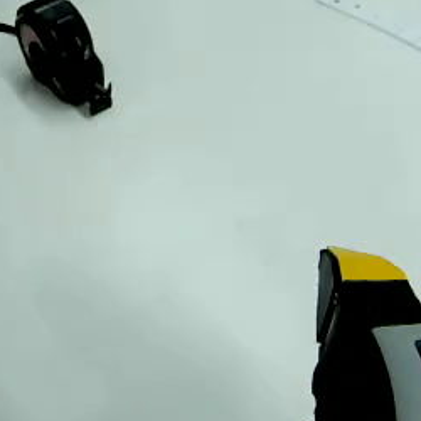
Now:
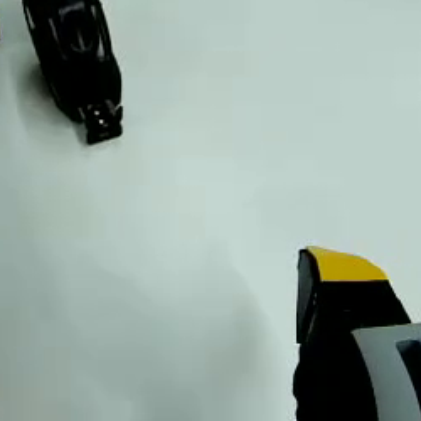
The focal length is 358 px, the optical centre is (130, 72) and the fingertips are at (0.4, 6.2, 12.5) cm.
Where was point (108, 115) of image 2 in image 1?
[100, 91]
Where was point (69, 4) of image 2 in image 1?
[63, 16]
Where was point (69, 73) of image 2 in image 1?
[67, 67]
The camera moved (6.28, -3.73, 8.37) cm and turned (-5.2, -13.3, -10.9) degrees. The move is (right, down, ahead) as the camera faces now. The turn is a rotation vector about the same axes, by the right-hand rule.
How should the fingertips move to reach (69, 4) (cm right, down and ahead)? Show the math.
In image 1: (63, 16)
Lens distortion: small
With the camera's turn undone = (63, 16) rotated by (5.2, 13.3, 10.9) degrees = (161, -21)
Parallax in x = 161 - 69 = 92 px
Pixels from centre = 161 - 130 = 31 px
Depth = (focal length * move right - pixels from centre * move ahead) / parallax = (358 * 6.28 - 31 * 8.37) / 92 = (2248.24 - 259.47) / 92 = 1988.77 / 92 = 21.6 cm
Right of the camera ~ -3.7 cm
Down from the camera ~ -4.3 cm
From the fingertips = (right, down, depth) - fingertips = (-3.7, -4.3, 21.6) - (0.4, 6.2, 12.5) = (-4.1, -10.5, 9.1) cm
Is that point where the fingertips would close? no
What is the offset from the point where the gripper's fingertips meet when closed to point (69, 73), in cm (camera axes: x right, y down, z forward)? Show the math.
In image 1: (67, 67)
Lens distortion: small
With the camera's turn undone = (67, 67) rotated by (5.2, 13.3, 10.9) degrees = (155, 31)
Parallax in x = 155 - 69 = 86 px
Pixels from centre = 155 - 130 = 25 px
Depth = (focal length * move right - pixels from centre * move ahead) / parallax = (358 * 6.28 - 25 * 8.37) / 86 = (2248.24 - 209.25) / 86 = 2038.99 / 86 = 23.7 cm
Right of the camera = (x - centre x) * depth / focal length = (69 - 130) * 23.7 / 358 = -4.0 cm
Down from the camera = (y - centre y) * depth / focal length = (73 - 72) * 23.7 / 358 = 0.1 cm
From the fingertips = (right, down, depth) - fingertips = (-4.0, 0.1, 23.7) - (0.4, 6.2, 12.5) = (-4.4, -6.1, 11.2) cm
Is that point where the fingertips would close? no
